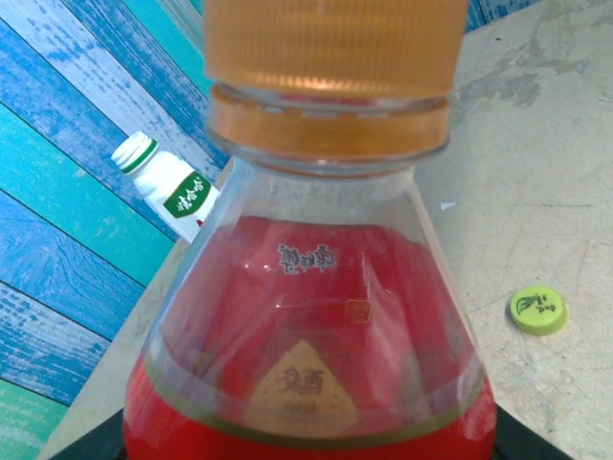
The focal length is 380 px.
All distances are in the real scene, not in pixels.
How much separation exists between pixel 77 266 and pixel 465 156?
1.766 ft

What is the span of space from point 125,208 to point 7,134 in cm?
18.0

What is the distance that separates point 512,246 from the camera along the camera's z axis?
0.277m

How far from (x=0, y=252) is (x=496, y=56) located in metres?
0.675

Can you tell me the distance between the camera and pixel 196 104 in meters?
0.742

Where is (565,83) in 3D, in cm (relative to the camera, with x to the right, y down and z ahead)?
(24.8, -14.1, 35.6)

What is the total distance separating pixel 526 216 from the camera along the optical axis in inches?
11.32

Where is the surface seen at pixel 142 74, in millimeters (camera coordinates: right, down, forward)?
(-296, -278, 661)

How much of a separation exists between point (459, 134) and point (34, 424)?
24.71 inches

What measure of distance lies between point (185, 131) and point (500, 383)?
0.666m

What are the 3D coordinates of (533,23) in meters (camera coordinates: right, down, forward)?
(0.278, -0.255, 0.455)

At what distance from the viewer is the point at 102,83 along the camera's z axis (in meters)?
0.606

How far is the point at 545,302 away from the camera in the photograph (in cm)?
22.7

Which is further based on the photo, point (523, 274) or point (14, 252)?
point (14, 252)

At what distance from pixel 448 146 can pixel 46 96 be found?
0.562 m

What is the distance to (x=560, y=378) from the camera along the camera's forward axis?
0.680 feet

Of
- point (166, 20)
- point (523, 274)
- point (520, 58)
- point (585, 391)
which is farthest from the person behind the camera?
point (166, 20)

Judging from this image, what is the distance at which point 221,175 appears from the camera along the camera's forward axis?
743 mm

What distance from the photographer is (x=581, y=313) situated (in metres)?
0.222

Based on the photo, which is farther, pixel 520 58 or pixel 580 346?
pixel 520 58

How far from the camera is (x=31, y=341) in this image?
48.7cm

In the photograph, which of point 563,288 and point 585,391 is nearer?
point 585,391

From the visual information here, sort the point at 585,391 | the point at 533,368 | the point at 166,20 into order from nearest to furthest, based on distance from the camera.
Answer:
the point at 585,391 < the point at 533,368 < the point at 166,20
